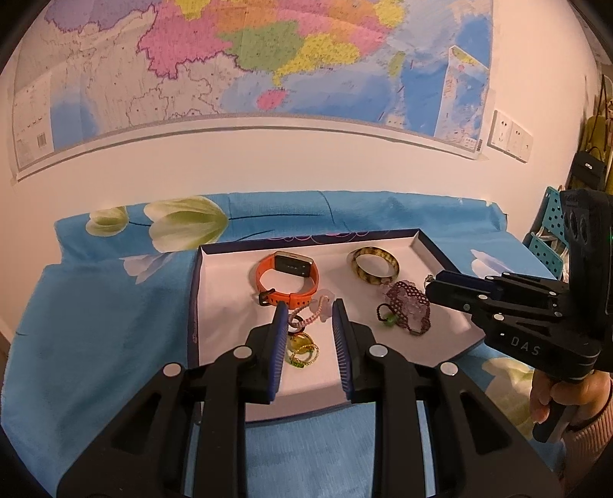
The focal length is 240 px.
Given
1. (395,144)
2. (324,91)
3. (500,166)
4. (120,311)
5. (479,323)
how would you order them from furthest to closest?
(500,166)
(395,144)
(324,91)
(120,311)
(479,323)

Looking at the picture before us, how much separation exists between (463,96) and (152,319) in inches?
22.30

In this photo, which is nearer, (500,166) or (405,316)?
(405,316)

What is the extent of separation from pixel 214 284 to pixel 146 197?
180 mm

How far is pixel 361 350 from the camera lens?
81 mm

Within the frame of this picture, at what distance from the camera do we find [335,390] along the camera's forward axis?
0.535ft

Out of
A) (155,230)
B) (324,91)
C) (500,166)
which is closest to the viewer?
(324,91)

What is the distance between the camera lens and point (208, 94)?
0.226m

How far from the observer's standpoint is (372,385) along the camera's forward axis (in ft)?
0.218

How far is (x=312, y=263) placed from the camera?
24.7cm

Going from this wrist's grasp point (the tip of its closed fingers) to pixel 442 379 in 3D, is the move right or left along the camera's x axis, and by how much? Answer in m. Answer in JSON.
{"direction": "right", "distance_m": 0.045}

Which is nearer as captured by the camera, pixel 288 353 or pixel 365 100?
pixel 288 353

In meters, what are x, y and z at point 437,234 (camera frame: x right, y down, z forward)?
(0.237, -0.023, 0.387)

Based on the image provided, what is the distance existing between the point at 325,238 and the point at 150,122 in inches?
10.94

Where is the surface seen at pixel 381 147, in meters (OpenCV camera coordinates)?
(0.113, -0.154, 0.331)

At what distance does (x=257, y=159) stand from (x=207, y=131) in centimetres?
7.9

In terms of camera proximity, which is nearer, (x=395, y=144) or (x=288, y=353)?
(x=288, y=353)

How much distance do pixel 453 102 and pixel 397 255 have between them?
300mm

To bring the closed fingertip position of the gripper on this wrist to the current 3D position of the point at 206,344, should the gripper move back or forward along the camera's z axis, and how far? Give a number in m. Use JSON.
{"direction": "forward", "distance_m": 0.048}

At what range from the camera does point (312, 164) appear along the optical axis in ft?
1.062

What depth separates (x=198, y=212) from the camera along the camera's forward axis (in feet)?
0.974

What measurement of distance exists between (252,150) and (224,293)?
7.34 inches

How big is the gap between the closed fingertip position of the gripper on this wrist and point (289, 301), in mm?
89

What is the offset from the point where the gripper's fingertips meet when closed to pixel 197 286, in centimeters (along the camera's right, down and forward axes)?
(-10.6, 0.3, 7.7)

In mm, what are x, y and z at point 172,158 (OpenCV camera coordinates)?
(-182, -118, 262)

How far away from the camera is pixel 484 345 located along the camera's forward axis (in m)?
0.197

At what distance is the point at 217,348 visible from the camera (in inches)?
7.04
